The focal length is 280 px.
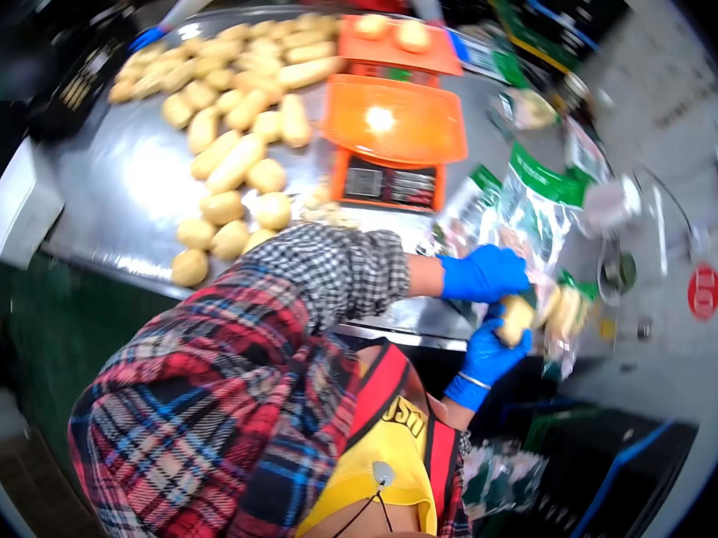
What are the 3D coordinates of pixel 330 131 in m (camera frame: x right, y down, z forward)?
(-0.054, -0.275, 0.500)

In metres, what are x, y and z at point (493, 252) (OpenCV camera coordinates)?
(0.195, -0.024, 0.368)

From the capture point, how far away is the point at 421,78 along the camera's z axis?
0.590 metres

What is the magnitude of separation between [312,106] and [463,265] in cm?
55.1

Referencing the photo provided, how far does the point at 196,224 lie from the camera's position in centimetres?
51.3

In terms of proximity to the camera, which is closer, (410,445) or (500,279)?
(410,445)

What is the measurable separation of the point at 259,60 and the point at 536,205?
0.804 m

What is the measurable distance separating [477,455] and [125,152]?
1217 millimetres

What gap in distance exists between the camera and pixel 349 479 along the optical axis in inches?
5.44

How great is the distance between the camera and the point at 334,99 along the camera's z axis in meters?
0.498

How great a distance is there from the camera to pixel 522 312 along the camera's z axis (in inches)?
15.23

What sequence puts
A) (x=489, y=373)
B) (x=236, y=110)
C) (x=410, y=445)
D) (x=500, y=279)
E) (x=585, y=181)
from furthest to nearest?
(x=585, y=181), (x=236, y=110), (x=489, y=373), (x=500, y=279), (x=410, y=445)

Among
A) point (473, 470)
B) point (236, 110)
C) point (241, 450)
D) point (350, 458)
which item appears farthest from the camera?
point (236, 110)

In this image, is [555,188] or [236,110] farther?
[236,110]

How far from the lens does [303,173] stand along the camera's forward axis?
608mm

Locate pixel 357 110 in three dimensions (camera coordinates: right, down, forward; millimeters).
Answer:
(0, -326, 505)

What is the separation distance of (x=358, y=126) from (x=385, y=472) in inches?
22.01

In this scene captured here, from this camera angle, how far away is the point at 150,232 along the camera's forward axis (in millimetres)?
553

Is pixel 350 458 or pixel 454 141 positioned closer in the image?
pixel 350 458

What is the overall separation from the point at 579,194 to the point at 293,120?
0.653m

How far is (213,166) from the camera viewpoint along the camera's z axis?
0.525 m

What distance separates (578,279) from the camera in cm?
63.8

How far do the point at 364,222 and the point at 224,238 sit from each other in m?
0.298
